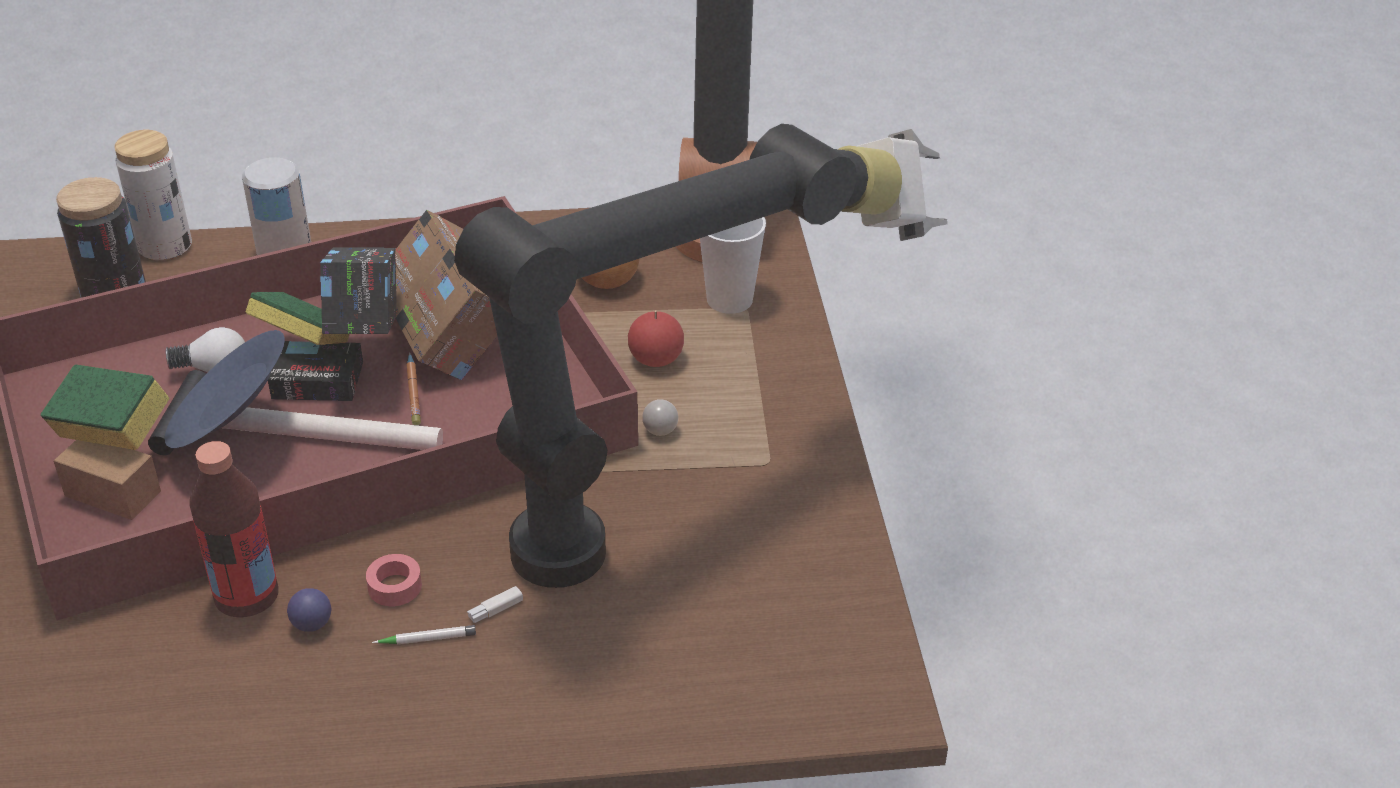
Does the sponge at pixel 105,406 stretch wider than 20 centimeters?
no
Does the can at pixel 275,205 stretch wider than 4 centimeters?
yes
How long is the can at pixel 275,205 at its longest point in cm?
11 centimeters
